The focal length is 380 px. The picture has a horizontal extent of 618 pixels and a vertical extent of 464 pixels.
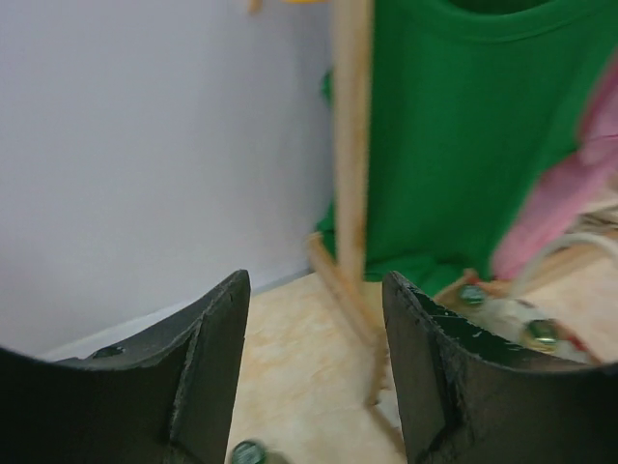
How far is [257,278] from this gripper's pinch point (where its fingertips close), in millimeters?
500

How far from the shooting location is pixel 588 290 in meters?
0.58

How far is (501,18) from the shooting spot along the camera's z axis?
34.5cm

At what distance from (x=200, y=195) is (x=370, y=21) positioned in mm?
305

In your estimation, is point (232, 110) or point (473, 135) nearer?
point (473, 135)

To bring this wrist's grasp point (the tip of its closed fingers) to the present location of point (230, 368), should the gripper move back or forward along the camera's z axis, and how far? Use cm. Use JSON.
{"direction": "back", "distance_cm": 3.1}

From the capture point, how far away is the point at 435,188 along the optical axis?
48.7cm

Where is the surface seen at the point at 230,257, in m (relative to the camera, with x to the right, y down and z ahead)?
(-0.132, 0.040, 0.596)

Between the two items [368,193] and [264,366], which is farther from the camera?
[368,193]

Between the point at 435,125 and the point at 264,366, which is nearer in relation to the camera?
the point at 435,125

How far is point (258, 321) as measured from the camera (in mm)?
563

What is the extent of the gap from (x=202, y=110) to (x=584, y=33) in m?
0.40

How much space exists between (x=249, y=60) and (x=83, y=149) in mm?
217

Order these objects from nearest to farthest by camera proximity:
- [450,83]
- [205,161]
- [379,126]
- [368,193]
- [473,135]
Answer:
1. [450,83]
2. [473,135]
3. [379,126]
4. [205,161]
5. [368,193]

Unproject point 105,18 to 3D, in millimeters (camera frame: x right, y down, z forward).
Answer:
(-205, -211, 368)

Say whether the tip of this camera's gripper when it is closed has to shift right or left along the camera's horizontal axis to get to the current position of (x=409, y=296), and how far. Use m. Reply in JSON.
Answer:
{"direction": "right", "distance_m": 0.028}

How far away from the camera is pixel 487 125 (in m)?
0.41

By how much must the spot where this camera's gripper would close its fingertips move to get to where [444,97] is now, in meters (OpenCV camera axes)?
(0.139, -0.164, 0.251)

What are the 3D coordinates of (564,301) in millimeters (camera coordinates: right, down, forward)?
(378, 103, 563)

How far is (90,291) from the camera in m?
0.51

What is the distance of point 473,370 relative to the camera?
63 millimetres

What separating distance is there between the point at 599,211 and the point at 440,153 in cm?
35.1

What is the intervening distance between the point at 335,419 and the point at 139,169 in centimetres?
38.1

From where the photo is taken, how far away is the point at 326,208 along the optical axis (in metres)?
0.64

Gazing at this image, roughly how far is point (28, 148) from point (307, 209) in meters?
0.37

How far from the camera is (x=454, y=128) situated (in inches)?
16.56

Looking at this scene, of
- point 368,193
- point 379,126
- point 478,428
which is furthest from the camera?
point 368,193
